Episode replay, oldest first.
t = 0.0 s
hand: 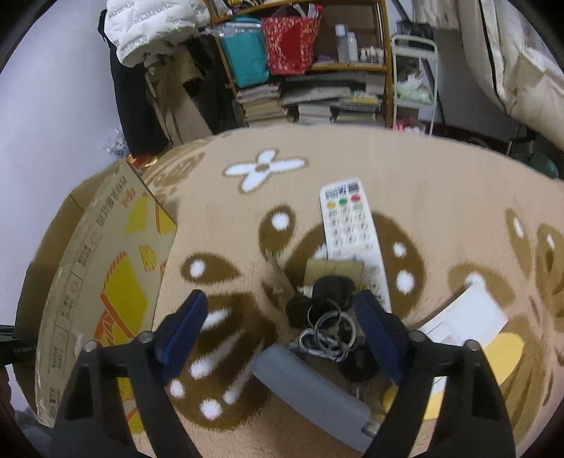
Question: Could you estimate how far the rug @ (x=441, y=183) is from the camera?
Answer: 20.3 centimeters

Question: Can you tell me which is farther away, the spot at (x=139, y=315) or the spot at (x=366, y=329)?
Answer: the spot at (x=139, y=315)

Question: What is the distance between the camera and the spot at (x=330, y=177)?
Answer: 23.9 centimeters

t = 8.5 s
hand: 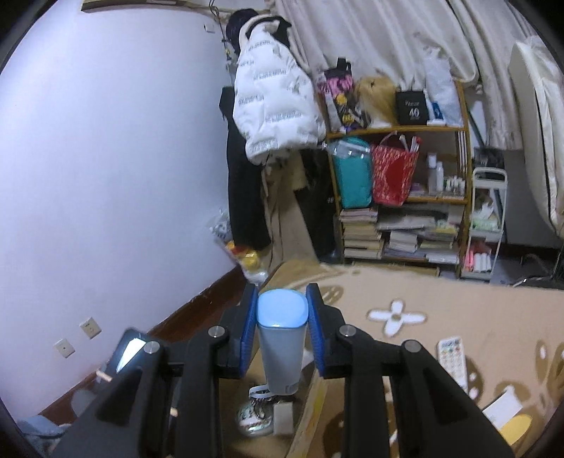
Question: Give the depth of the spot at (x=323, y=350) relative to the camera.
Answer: 6.9 centimeters

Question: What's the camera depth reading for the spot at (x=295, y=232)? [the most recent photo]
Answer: 113.0 centimeters

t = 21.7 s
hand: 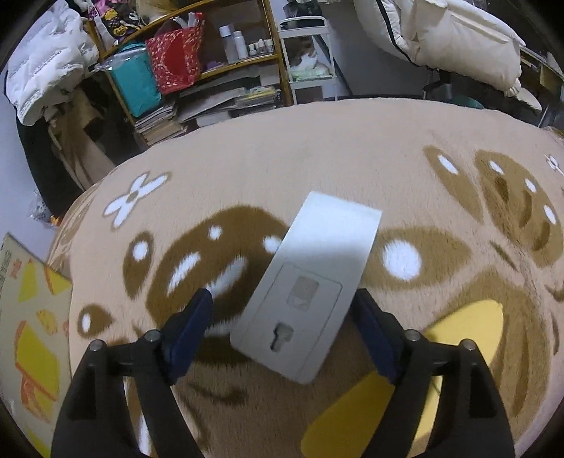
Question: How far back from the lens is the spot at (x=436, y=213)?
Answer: 13.3 centimeters

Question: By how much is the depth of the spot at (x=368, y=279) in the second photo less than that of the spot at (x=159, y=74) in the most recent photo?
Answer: 7.3 centimeters

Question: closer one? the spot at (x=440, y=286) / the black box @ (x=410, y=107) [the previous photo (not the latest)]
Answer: the spot at (x=440, y=286)

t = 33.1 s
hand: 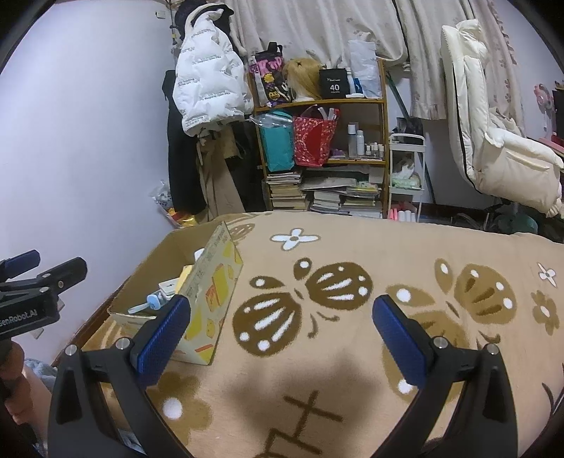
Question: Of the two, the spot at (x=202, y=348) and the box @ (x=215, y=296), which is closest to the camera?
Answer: the spot at (x=202, y=348)

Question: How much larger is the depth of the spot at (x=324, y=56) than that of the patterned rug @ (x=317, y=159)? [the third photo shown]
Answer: 56.4 centimeters

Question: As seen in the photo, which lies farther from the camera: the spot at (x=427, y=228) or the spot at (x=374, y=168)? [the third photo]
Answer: the spot at (x=374, y=168)

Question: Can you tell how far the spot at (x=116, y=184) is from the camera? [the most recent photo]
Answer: 89.9 centimeters

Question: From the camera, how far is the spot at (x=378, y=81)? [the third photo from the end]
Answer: 75.0 centimeters

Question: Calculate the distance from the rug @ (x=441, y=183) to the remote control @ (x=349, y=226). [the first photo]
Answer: 14.7 centimeters

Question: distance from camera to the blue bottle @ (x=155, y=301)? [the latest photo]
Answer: 30.7 centimeters

